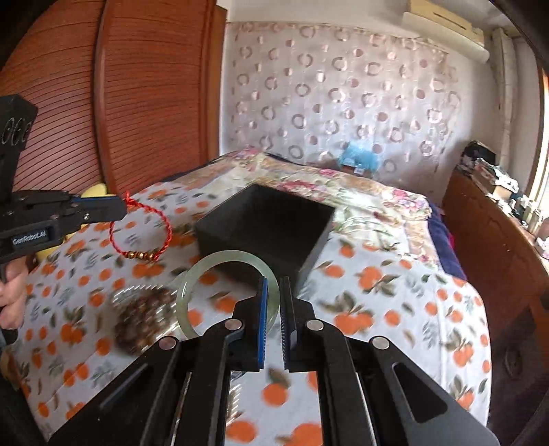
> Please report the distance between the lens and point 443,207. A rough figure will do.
I'd say 1606 mm.
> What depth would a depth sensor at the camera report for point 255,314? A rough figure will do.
Its depth is about 87 mm.
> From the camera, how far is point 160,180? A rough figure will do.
It's 1014 mm away.
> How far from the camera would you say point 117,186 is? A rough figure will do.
Approximately 757 mm.
